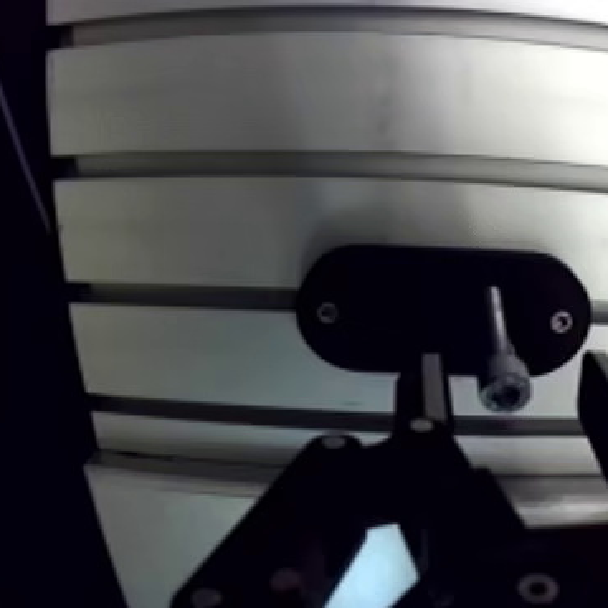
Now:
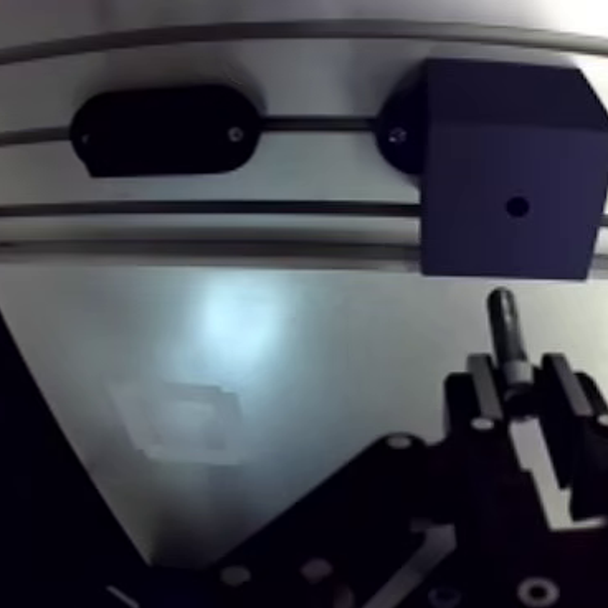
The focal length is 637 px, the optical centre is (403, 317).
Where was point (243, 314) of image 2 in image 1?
hidden
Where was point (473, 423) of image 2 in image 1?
on the gripper
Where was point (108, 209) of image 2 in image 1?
[314, 421]
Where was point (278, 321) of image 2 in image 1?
hidden
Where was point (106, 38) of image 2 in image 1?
[367, 164]
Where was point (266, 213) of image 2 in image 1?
[552, 437]
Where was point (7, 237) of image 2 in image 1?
[136, 445]
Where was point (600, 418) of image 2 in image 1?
on the gripper
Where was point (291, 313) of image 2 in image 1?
hidden
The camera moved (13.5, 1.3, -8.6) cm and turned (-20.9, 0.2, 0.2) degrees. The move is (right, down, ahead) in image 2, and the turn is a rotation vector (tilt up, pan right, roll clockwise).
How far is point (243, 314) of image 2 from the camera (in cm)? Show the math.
Same point in image 1: hidden, so can't triangulate
Depth ~ 37.5 cm
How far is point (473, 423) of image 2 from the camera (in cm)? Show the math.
Same point in image 1: it moves with the camera, so can't triangulate
Depth ~ 13.7 cm
